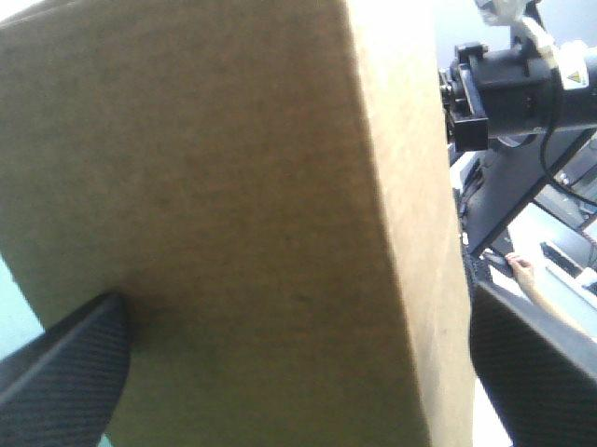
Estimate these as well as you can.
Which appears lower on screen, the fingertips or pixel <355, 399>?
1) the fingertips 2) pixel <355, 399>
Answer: 2
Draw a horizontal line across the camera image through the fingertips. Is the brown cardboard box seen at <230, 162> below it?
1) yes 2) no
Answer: 2
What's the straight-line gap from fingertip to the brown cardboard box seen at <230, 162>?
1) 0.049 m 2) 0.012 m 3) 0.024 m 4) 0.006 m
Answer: 1
